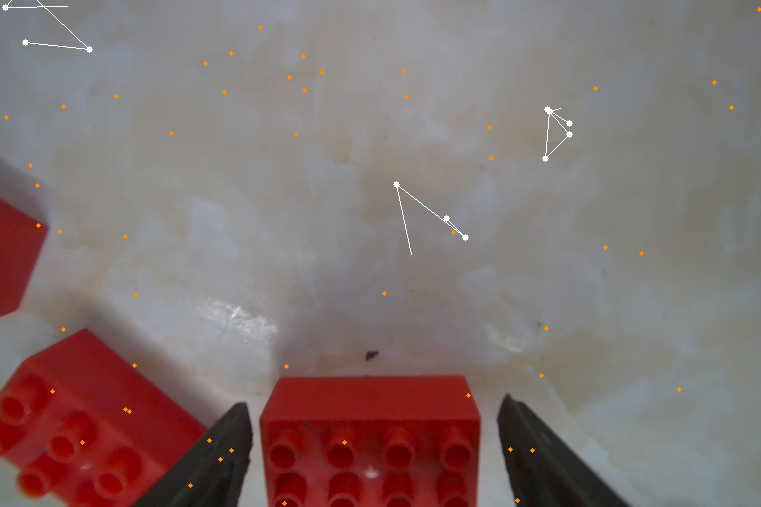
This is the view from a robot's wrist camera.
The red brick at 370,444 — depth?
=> 89 mm
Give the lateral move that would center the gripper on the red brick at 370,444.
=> left 3 mm
